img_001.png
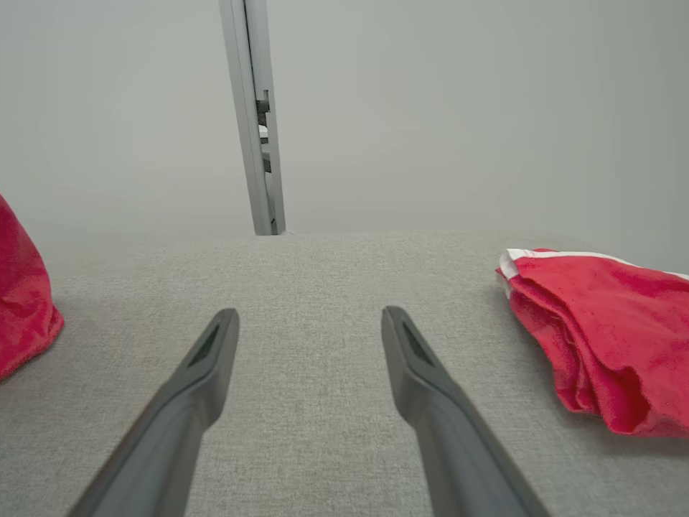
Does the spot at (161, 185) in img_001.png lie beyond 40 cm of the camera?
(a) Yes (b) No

a

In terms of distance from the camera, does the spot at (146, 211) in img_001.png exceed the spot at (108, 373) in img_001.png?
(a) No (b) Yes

b

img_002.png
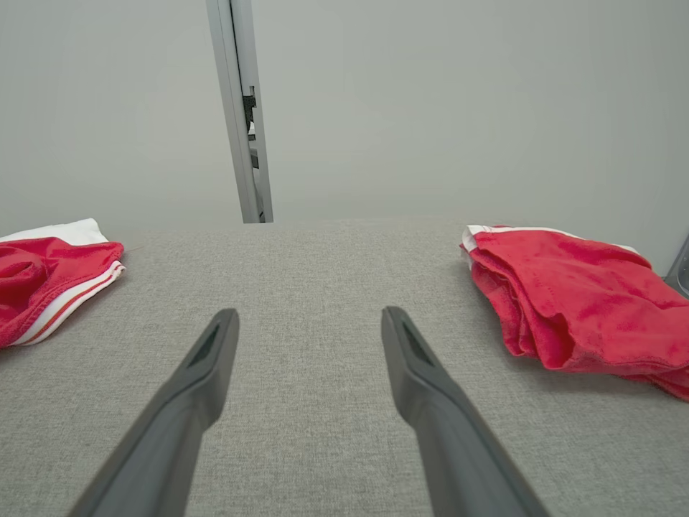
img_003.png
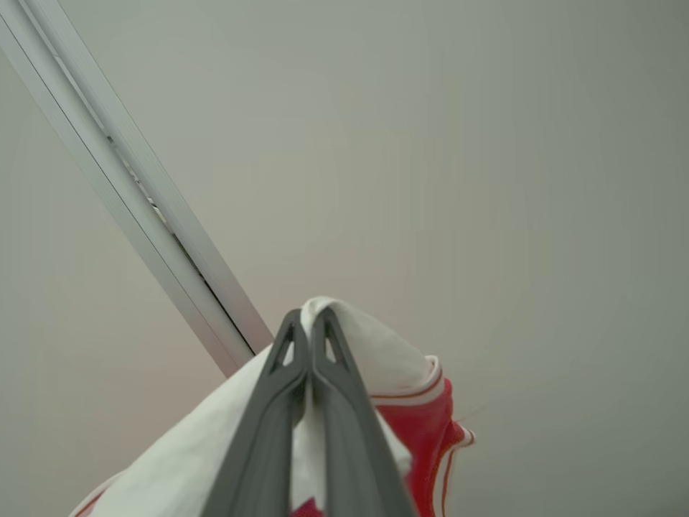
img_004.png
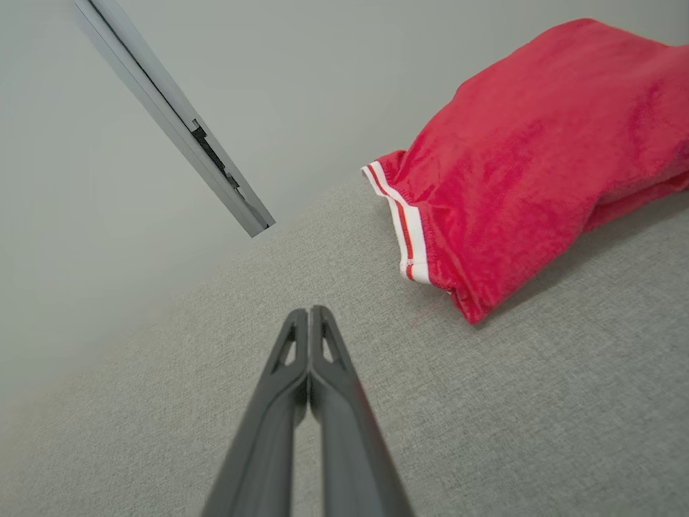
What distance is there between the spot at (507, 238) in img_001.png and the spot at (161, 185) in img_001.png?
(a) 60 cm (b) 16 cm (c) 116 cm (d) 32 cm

a

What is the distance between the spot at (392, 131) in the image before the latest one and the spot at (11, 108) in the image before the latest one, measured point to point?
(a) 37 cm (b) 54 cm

a

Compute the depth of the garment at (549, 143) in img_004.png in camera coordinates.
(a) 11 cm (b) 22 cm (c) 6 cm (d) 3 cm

b

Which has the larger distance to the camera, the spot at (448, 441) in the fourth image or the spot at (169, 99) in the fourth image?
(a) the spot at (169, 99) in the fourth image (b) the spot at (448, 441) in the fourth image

a

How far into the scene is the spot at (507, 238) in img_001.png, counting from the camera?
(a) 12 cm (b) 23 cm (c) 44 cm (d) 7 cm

c

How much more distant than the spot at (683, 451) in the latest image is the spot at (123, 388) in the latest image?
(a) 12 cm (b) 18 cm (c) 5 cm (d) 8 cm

b

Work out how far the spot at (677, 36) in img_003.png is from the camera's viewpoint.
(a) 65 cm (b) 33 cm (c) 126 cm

b

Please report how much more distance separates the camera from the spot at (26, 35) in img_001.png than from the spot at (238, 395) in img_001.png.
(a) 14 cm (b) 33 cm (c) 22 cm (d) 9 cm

b

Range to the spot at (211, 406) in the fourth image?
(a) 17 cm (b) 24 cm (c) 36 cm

b

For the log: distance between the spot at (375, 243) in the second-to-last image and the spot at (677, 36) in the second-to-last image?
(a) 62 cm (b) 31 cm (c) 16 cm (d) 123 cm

b

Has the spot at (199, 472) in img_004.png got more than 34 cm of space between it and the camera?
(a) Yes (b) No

b

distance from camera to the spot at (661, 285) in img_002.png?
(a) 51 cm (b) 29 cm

b

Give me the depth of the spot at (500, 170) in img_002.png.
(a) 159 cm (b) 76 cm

b

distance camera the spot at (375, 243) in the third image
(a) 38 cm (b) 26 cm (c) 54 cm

a

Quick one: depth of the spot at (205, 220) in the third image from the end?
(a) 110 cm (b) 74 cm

b

